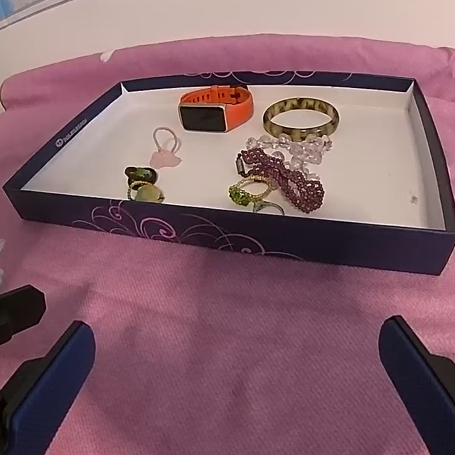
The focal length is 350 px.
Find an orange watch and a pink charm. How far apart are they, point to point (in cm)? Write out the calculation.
Orange watch: pixel (219, 107), depth ≈ 26.7 cm
Pink charm: pixel (164, 156), depth ≈ 25.8 cm
Gap across the image ≈ 5.8 cm
Depth gap = 26.7 − 25.8 = 0.9 cm
Straight-line distance = √(gap across the image² + depth gap²) = √(5.8² + 0.9²) = 5.9 cm
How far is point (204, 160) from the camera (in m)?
0.257
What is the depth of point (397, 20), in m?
0.293
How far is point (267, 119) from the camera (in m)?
0.270
